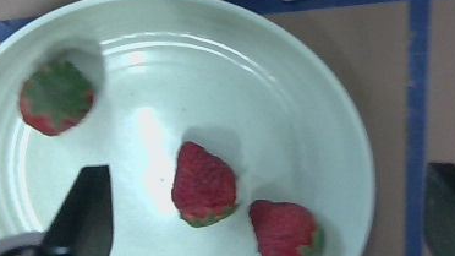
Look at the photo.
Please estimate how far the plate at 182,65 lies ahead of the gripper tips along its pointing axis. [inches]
4.6
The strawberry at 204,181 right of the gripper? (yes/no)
No.
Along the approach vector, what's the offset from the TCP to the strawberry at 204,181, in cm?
10.3
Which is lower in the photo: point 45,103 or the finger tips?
The finger tips.
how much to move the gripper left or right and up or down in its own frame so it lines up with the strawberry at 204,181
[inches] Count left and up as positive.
0.9, -1.8
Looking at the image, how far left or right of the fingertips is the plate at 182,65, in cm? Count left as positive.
3.5
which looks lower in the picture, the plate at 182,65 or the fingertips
The fingertips.
